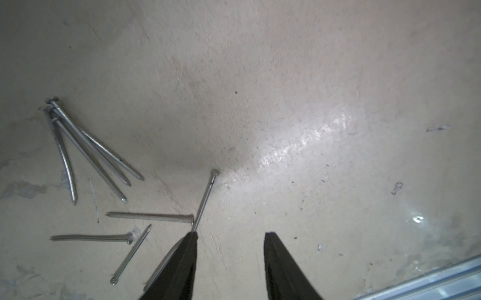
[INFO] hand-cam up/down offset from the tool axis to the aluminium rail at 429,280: Down by 0.103 m
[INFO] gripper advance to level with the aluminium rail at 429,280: 0.033 m
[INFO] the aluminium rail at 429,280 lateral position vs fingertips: Right by 0.198 m
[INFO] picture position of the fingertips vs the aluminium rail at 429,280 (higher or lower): Higher
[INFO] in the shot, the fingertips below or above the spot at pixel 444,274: Above
